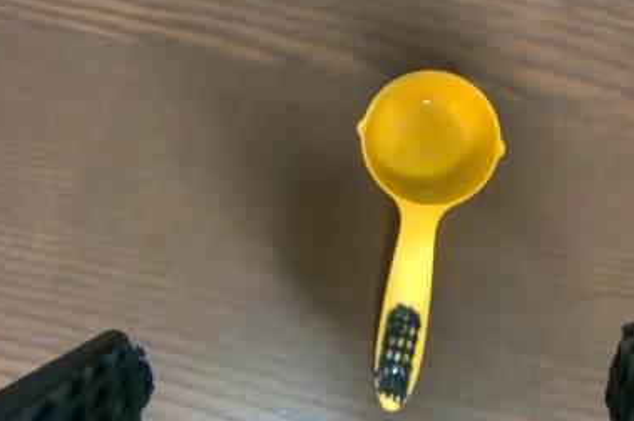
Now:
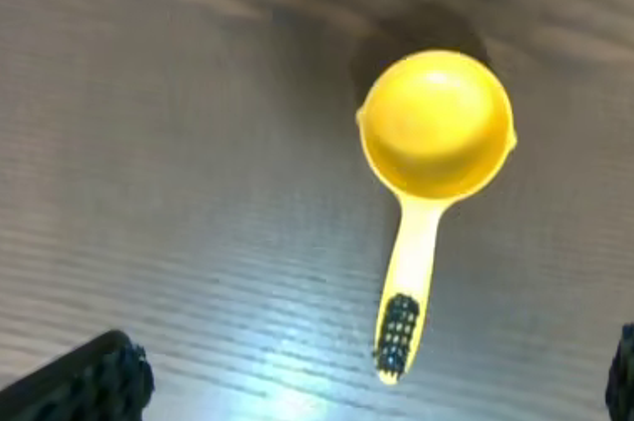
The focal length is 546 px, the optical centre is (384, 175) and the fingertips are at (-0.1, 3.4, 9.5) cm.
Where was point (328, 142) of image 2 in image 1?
[330, 169]
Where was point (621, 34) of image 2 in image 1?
[593, 75]
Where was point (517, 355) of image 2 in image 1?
[525, 379]
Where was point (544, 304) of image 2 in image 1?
[548, 325]
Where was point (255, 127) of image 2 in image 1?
[264, 156]
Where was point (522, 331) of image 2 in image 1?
[528, 353]
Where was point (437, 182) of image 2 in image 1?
[433, 189]
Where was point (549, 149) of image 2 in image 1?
[538, 173]
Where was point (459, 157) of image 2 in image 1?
[452, 165]
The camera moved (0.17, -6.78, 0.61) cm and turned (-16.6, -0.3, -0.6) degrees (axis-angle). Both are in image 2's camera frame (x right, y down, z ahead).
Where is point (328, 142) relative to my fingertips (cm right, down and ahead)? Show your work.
Match in image 1: (330, 169)
Lens distortion: small
Without the rotation = (330, 169) rotated by (16.6, 0.3, 0.6) degrees = (331, 5)
Shift in y = 5 - 142 = -137 px
Pixels from centre = 5 - 175 = -170 px
Depth = (focal length × move down - pixels from centre × move ahead) / shift = (546 × (-6.78) - (-170) × 0.61) / (-137) = (-3701.88 - (-103.7)) / (-137) = -3598.18 / (-137) = 26.3 cm
Right of the camera = (x - centre x) × depth / focal length = (328 - 384) × 26.3 / 546 = -2.7 cm
Down from the camera = (y - centre y) × depth / focal length = (142 - 175) × 26.3 / 546 = -1.6 cm
Offset = (right, down, depth) - fingertips = (-2.7, -1.6, 26.3) - (-0.1, 3.4, 9.5) = (-2.6, -5.0, 16.8) cm
Would closing now pinch that exact spot? no
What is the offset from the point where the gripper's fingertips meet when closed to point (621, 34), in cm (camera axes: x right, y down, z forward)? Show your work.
Match in image 1: (593, 75)
Lens distortion: small
Without the rotation = (593, 75) rotated by (16.6, 0.3, 0.6) degrees = (620, -101)
Shift in y = -101 - 34 = -135 px
Pixels from centre = -101 - 175 = -276 px
Depth = (focal length × move down - pixels from centre × move ahead) / shift = (546 × (-6.78) - (-276) × 0.61) / (-135) = (-3701.88 - (-168.36)) / (-135) = -3533.52 / (-135) = 26.2 cm
Right of the camera ≈ 11.5 cm
Down from the camera ≈ -6.8 cm
Offset = (right, down, depth) - fingertips = (11.5, -6.8, 26.2) - (-0.1, 3.4, 9.5) = (11.6, -10.2, 16.7) cm
Would closing now pinch that exact spot? no
